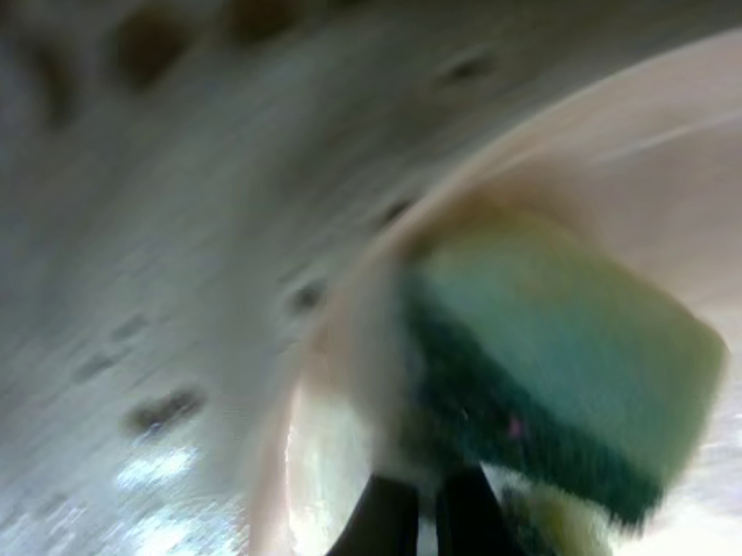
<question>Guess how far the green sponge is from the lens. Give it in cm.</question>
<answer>9.3 cm</answer>
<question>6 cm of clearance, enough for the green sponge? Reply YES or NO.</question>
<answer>YES</answer>
